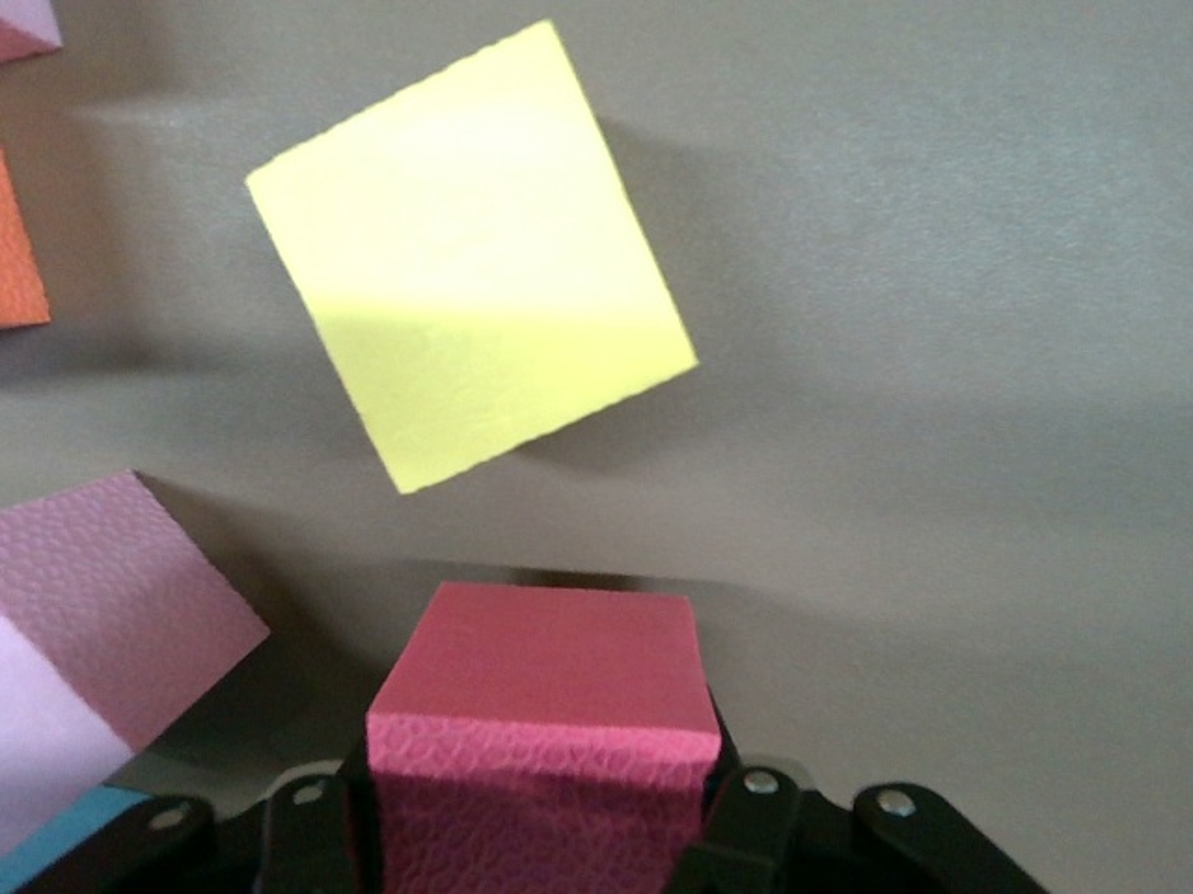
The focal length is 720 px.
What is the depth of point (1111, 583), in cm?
18.9
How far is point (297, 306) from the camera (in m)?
0.186
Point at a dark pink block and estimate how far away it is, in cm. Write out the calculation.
Pixel: (545, 736)
Edges: (368, 738), (718, 738)
Apparent span = 718 - 368 = 350 px
Actual span ≈ 5.6 cm
Distance = focal length · actual span / apparent span = 720 · 5.6 / 350 = 11.5 cm
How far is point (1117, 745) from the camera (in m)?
0.198
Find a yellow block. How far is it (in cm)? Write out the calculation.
Pixel: (457, 233)
Edges: (395, 95), (550, 431)
Apparent span = √((550 - 395)² + (431 - 95)²) = 370 px
Actual span ≈ 6.2 cm
Distance = focal length · actual span / apparent span = 720 · 6.2 / 370 = 12.1 cm
